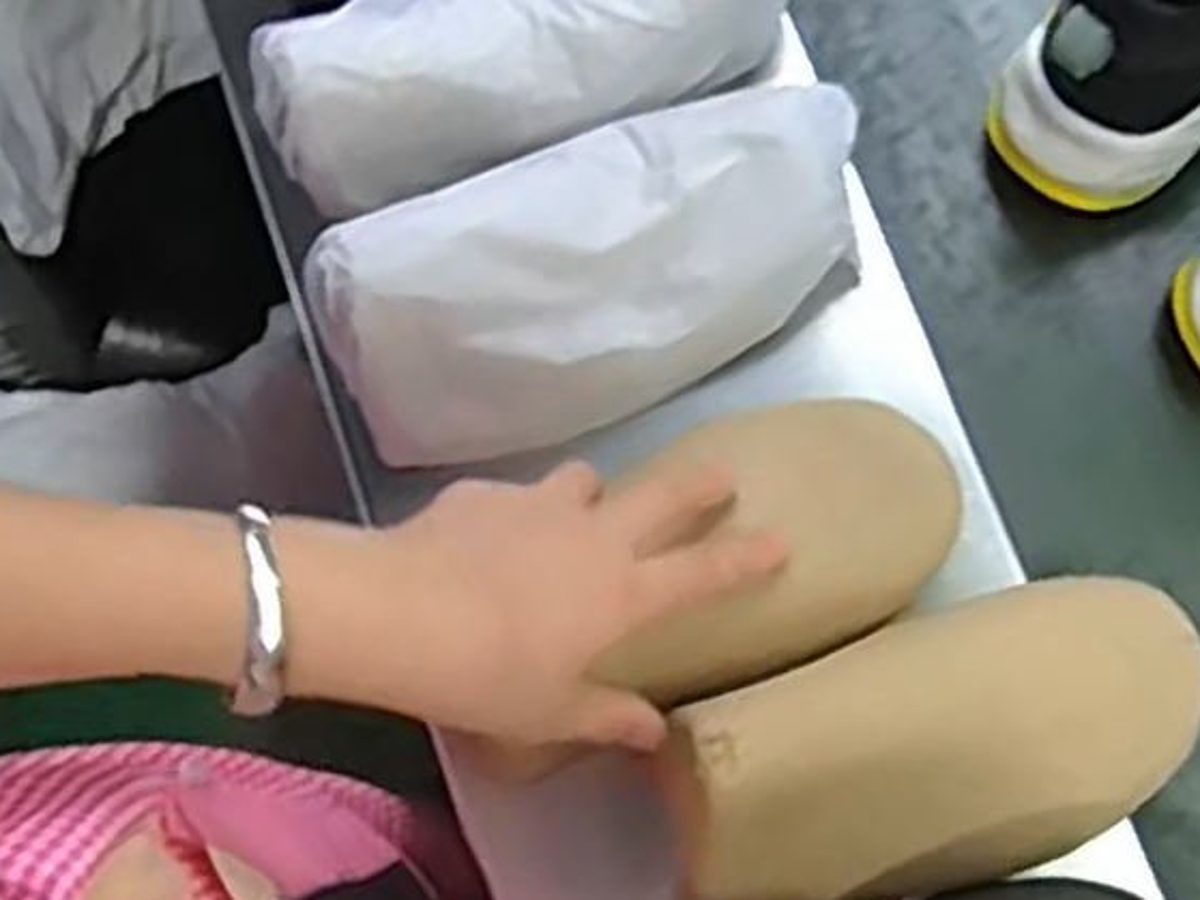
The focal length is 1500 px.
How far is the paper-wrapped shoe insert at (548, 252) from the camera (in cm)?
58.7
